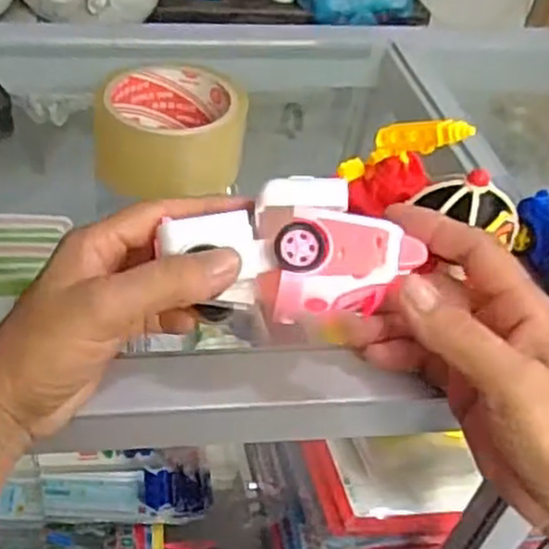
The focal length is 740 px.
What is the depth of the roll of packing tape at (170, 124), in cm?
47.6
